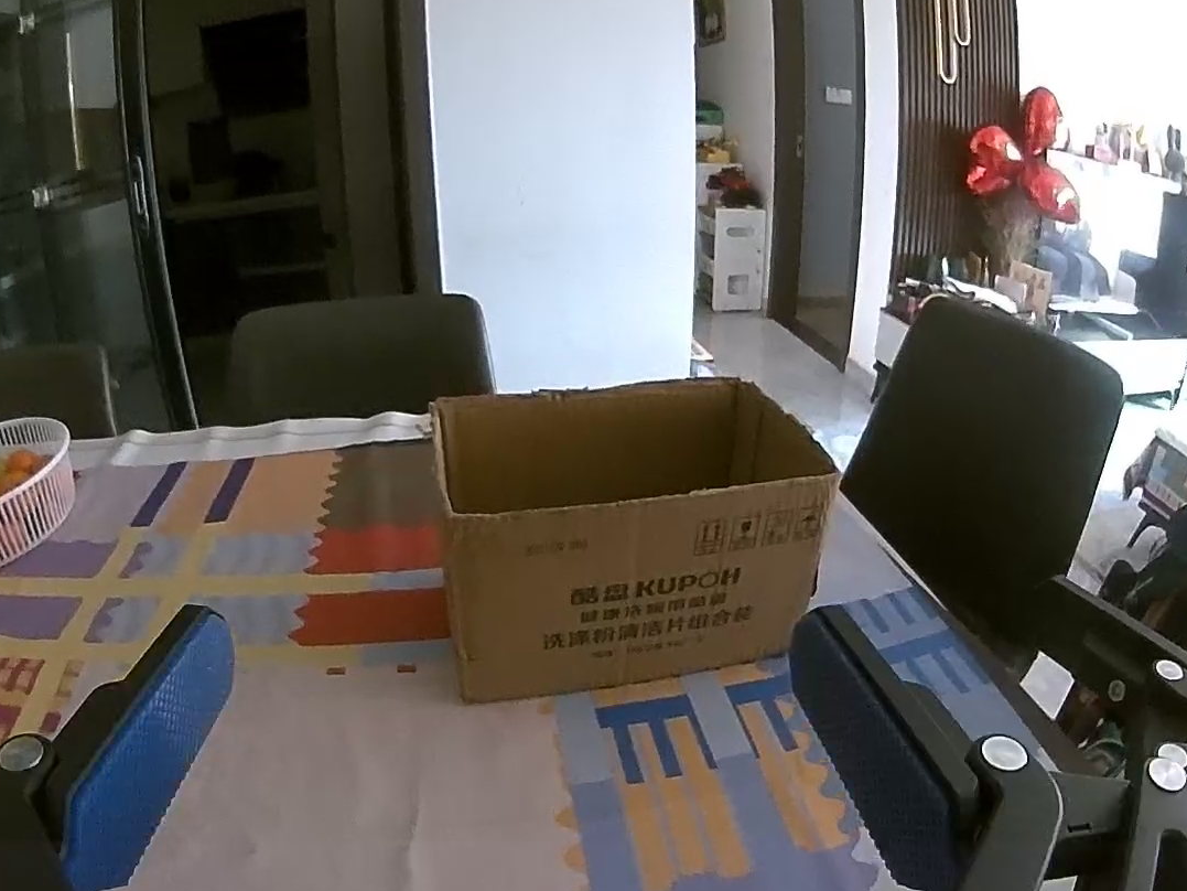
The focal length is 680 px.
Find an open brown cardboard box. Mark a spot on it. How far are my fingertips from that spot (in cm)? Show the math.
Where the fingertips would meet: pixel (509, 595), depth ≈ 13.1 cm
Open brown cardboard box: pixel (632, 541), depth ≈ 35.6 cm
Forward = object depth − fingertip depth = 35.6 − 13.1 = 22.5 cm
Right of the fingertips ≈ 6.5 cm
Down from the fingertips ≈ 3.1 cm
Distance = √(forward² + right² + down²) = √(22.5² + 6.5² + 3.1²) = 23.6 cm
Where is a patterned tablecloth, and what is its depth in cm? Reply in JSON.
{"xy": [355, 771], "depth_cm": 35.7}
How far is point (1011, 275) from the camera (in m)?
2.172
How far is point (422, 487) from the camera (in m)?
0.661
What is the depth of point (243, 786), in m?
0.341
